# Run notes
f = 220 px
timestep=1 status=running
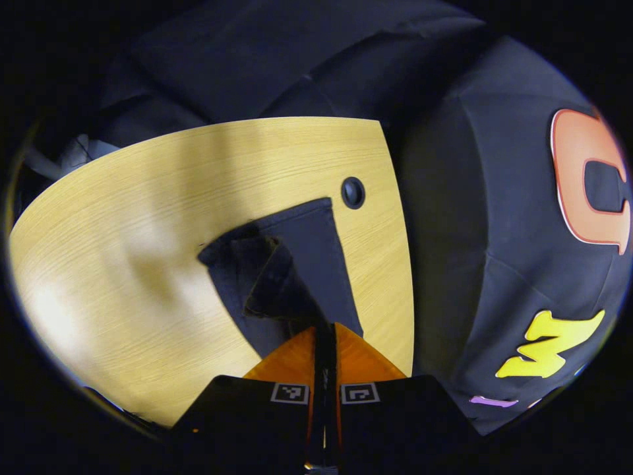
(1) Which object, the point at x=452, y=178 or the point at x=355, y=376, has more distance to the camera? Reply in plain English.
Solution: It would be the point at x=452, y=178.
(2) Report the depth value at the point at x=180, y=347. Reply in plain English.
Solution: The camera is 170 mm from the point at x=180, y=347.
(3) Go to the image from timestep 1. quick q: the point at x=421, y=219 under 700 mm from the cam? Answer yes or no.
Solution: Yes
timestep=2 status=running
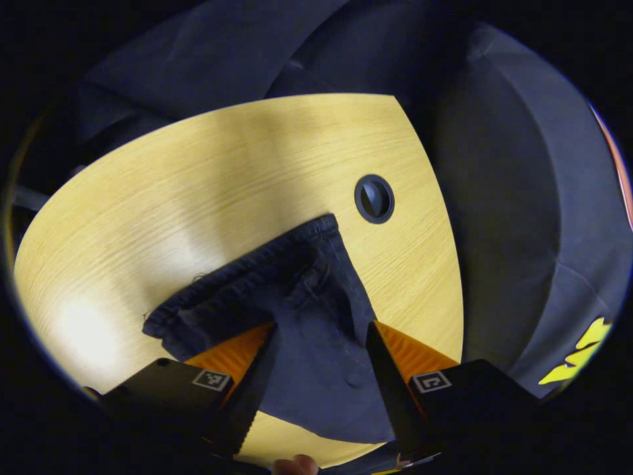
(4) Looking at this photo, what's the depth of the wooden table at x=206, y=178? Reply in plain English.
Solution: Depth: 147 mm.
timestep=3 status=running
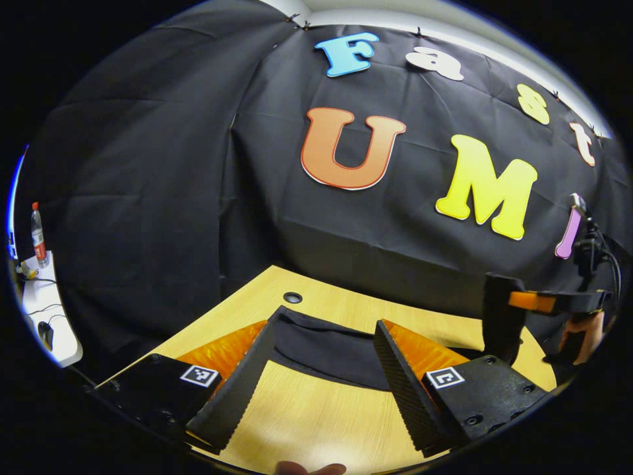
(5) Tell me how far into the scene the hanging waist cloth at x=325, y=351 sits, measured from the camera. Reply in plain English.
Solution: That's 365 mm.
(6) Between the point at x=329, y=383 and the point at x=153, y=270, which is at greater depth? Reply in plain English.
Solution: The point at x=153, y=270 is farther.
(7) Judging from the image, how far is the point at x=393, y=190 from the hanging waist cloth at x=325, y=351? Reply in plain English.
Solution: It comes to 492 mm.
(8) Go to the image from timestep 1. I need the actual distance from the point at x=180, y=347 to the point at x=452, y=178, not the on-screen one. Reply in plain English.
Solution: About 522 mm, straight-line.
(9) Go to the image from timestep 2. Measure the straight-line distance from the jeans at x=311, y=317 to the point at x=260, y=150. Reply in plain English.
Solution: Approximately 171 mm.
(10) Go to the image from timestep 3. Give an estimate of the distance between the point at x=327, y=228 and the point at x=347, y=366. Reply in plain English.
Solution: Roughly 421 mm in a straight line.
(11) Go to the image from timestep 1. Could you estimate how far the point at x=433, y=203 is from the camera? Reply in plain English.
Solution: Roughly 384 mm.
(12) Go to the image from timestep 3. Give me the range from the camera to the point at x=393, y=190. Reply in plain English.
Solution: The camera is 551 mm from the point at x=393, y=190.
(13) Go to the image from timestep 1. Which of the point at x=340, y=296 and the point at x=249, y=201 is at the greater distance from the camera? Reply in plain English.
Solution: I think the point at x=340, y=296.
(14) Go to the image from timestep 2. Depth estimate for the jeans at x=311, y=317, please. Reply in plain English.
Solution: 171 mm.
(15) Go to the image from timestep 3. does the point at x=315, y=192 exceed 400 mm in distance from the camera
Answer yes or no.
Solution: Yes
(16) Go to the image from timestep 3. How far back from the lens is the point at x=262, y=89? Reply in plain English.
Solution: The depth is 568 mm.
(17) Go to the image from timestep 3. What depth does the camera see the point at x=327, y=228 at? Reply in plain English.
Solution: About 611 mm.
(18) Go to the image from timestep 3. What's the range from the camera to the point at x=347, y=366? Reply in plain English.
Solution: Estimated at 326 mm.
